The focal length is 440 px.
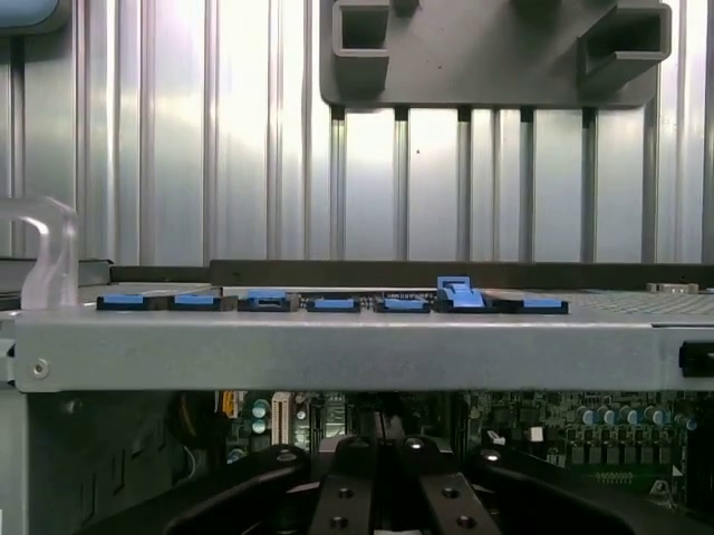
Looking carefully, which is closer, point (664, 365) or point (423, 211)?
point (664, 365)

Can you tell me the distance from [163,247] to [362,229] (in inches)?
4.89

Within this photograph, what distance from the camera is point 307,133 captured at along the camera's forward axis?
0.27m

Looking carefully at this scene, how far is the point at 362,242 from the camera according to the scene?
10.82 inches

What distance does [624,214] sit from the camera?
278mm

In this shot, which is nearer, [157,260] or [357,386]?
[357,386]

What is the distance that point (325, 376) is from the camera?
10.5 centimetres

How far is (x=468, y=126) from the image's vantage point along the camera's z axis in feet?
0.91

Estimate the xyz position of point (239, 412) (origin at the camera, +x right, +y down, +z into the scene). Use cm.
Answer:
(-6.8, 8.2, 25.6)

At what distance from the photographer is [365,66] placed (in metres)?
0.24

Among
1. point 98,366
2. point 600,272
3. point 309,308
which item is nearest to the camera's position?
point 98,366

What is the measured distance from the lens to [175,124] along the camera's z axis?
0.893 feet

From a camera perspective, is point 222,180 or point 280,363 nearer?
point 280,363

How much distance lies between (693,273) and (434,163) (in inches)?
6.66

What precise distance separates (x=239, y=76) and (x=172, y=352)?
221 millimetres

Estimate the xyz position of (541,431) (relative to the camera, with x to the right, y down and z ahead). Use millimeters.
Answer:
(102, 88, 240)

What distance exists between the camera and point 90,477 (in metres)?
0.14

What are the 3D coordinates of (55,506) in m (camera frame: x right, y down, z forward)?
(-0.084, 0.065, 0.121)

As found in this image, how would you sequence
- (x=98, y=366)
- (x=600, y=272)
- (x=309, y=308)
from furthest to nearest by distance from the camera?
(x=600, y=272) > (x=309, y=308) > (x=98, y=366)

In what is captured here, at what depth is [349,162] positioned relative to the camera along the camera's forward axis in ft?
0.90

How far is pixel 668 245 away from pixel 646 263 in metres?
0.02

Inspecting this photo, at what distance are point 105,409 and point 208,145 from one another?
179mm

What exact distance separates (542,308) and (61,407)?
139 millimetres
